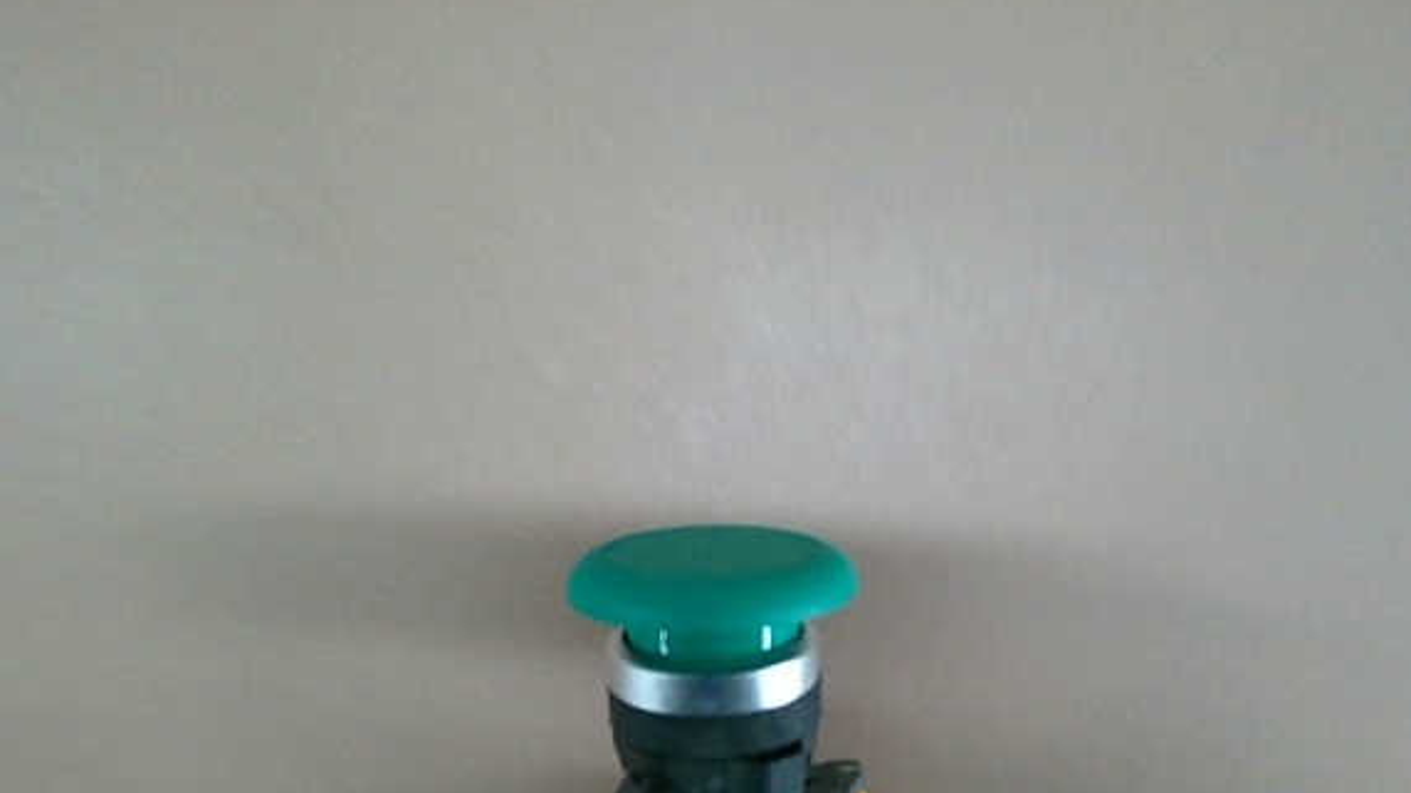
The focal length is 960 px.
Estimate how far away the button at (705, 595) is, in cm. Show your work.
Physical span ≈ 4.1 cm
Endpoints: (567, 595), (853, 595)
Span in pixels = 853 - 567 = 286 px
Depth = focal length * physical span / span in pixels = 960 * 4.1 / 286 = 13.8 cm
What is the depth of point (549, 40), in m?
0.222
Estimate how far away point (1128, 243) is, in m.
0.226
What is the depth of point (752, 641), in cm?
13.2
